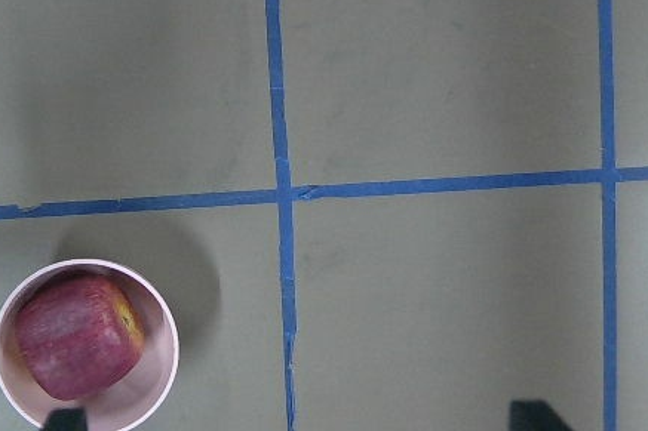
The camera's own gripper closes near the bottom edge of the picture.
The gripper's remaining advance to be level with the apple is 10.5 inches.
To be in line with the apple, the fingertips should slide 4.6 inches to the left.
